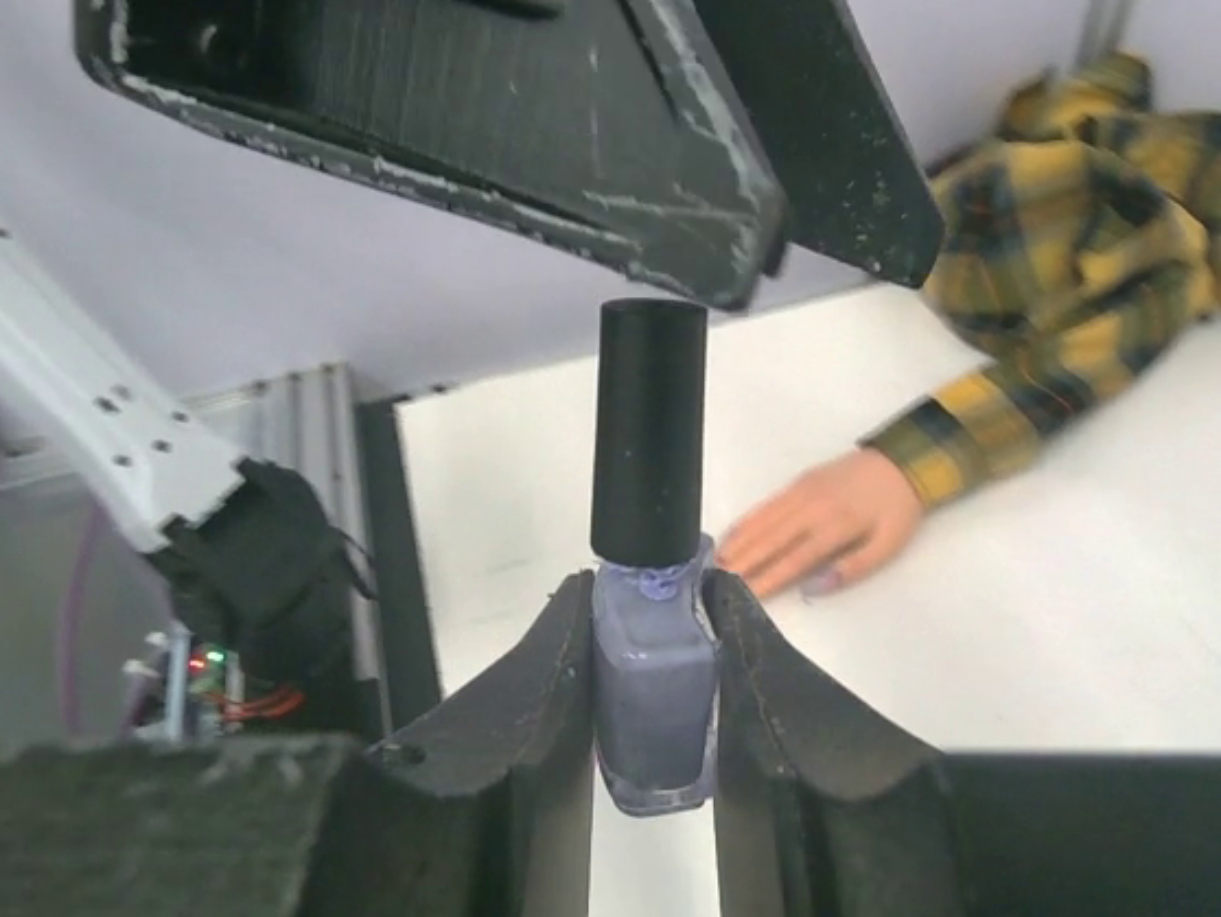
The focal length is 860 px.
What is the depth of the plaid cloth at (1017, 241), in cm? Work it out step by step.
Physical size ~ 24.0 cm
Endpoints: (943, 167), (1144, 368)
Size in pixels = sqrt((1144 - 943)**2 + (368 - 167)**2) = 284 px
Distance = focal length * physical size / size in pixels = 860 * 24.0 / 284 = 72.7 cm
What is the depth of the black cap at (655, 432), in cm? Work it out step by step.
Physical size ~ 1.3 cm
Endpoints: (595, 430), (700, 435)
Size in pixels = sqrt((700 - 595)**2 + (435 - 430)**2) = 105 px
Distance = focal length * physical size / size in pixels = 860 * 1.3 / 105 = 10.6 cm
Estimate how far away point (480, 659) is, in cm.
54.0
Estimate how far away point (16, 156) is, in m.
0.586
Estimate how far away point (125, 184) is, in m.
0.619
